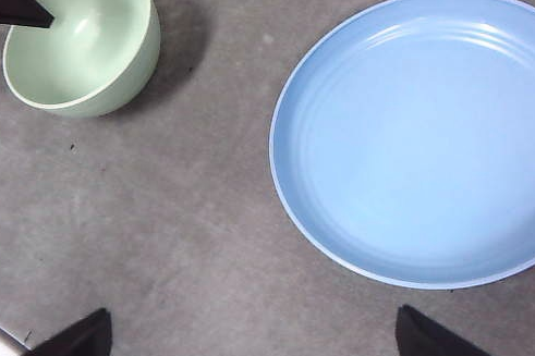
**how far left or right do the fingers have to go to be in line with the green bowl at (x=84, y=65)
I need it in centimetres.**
14.7cm left.

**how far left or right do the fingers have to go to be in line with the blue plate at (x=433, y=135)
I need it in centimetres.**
11.8cm right.

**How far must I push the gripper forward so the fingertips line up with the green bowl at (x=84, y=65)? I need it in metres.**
0.340m.

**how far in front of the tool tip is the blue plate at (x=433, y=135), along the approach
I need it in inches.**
8.5in.

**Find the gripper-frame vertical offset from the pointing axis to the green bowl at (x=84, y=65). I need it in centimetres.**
3.0cm up.

